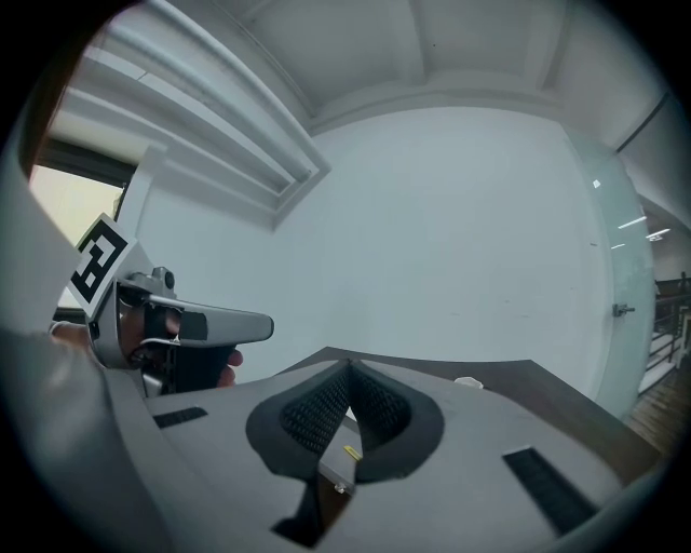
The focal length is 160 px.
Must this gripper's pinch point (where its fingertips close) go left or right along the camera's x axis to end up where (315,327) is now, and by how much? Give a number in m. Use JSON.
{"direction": "left", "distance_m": 0.217}

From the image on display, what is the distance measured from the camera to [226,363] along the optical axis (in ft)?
0.412

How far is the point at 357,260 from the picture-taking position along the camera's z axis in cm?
105.0

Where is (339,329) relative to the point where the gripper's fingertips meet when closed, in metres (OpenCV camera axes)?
(-0.046, 0.288, 0.936)

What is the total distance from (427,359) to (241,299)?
1.286m

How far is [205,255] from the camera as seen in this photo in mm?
847

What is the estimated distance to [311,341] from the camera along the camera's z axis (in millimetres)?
1110

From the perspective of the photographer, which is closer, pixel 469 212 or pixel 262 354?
pixel 469 212

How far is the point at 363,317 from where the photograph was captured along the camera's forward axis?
0.994 metres

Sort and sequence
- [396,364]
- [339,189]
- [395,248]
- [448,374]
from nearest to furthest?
1. [448,374]
2. [396,364]
3. [395,248]
4. [339,189]

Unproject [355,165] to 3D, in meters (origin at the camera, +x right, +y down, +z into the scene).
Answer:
(0.064, -0.889, 1.142)

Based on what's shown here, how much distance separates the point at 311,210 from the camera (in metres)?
1.236

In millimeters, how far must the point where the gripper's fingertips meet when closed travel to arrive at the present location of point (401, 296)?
882

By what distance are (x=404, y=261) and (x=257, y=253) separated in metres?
1.106

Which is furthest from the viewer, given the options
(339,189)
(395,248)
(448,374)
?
(339,189)

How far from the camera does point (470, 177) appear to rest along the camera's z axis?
0.831 metres

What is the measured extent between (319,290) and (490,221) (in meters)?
1.200

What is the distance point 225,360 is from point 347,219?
1.106m

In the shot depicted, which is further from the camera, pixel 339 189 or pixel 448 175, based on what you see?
pixel 339 189

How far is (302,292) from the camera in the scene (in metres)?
1.179

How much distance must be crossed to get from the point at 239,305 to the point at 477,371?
152.1cm

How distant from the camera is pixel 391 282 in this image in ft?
3.136

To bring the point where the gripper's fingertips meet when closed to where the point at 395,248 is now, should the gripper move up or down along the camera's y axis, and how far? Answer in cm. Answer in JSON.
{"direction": "up", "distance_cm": 23.2}

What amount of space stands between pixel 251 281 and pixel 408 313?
1138mm

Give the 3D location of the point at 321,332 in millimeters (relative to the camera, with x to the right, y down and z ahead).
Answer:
(-183, 374, 1091)

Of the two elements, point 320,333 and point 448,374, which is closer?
point 448,374

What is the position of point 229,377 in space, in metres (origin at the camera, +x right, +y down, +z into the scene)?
(-0.115, 0.096, 0.123)
